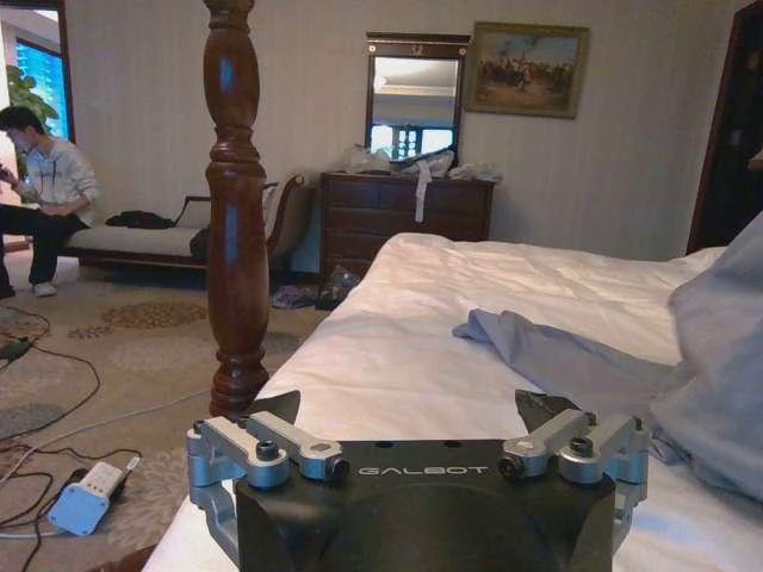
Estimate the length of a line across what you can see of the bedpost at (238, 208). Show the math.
Actual size: about 7.4 cm
Opposite edges: (211, 209), (261, 208)
Apparent size = sqrt((261 - 211)^2 + (209 - 208)^2) = 50 px
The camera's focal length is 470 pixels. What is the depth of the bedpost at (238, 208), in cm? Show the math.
Distance from the camera = focal length * actual size / apparent size = 470 * 7.4 / 50 = 69.6 cm
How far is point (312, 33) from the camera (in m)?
3.461
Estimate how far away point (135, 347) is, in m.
2.216
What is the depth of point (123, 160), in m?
3.781
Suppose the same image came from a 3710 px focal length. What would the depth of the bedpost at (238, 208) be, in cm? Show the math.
Distance from the camera = focal length * actual size / apparent size = 3710 * 7.4 / 50 = 549.1 cm
